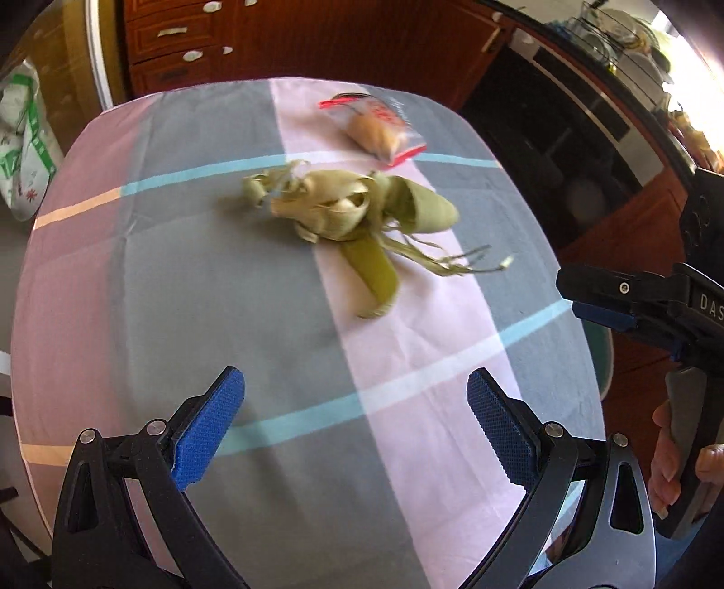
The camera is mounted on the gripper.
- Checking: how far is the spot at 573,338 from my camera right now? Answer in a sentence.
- That's 9.6 inches.
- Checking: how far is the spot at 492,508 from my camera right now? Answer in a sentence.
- That's 6.0 inches.
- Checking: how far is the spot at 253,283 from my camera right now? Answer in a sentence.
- That's 6.9 inches.
